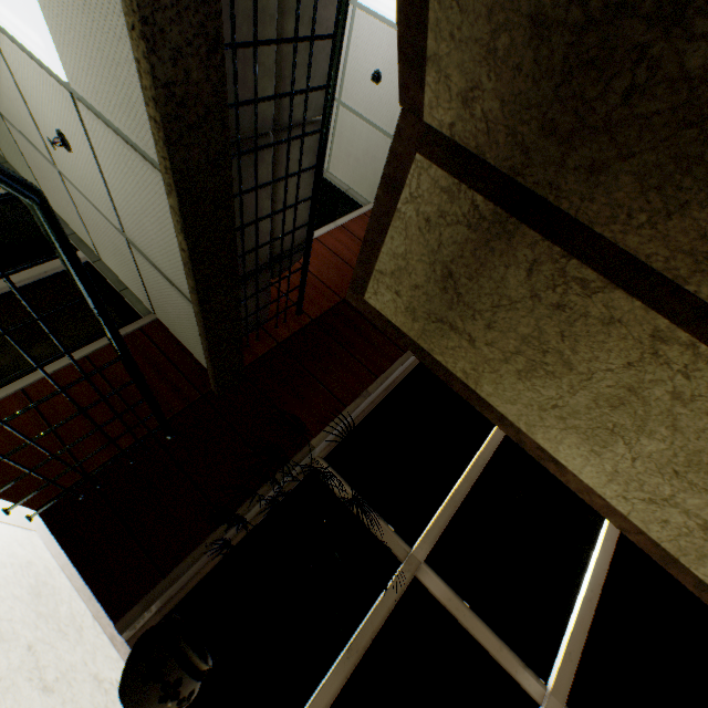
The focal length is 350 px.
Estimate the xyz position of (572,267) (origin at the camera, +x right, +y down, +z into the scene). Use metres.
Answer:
(1.48, -0.59, 2.40)

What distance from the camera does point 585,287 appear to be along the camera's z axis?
7.93ft

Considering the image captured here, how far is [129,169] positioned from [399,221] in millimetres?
2027

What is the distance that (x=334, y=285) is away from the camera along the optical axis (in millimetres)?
4340

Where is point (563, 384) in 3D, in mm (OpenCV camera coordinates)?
(1743, 253, 2943)

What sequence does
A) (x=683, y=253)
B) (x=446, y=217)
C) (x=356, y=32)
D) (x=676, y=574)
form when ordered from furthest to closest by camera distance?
(x=356, y=32) → (x=676, y=574) → (x=446, y=217) → (x=683, y=253)

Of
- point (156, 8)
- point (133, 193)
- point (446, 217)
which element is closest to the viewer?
point (156, 8)

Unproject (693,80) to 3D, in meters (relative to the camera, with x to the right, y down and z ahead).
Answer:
(1.24, -1.00, 1.30)

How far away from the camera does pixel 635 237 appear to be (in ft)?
6.53

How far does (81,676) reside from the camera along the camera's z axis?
62.9 inches

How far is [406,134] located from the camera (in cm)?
266

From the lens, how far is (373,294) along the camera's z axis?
390cm

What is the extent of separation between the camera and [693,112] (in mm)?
1369

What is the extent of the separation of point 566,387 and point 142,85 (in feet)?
10.8

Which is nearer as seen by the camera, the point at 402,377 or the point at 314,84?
the point at 314,84

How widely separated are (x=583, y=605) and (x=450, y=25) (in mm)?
4337

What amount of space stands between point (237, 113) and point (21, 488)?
2.95 metres

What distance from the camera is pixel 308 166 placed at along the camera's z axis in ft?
8.67

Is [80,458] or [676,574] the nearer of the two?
[80,458]

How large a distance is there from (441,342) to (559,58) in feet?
7.77

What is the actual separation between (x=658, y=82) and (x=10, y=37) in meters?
3.43

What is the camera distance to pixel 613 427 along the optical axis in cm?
286

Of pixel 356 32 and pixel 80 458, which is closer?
pixel 80 458
